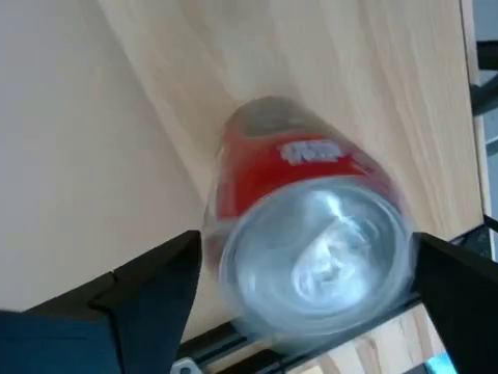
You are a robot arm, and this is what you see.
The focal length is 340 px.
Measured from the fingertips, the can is 0.3 inches away.
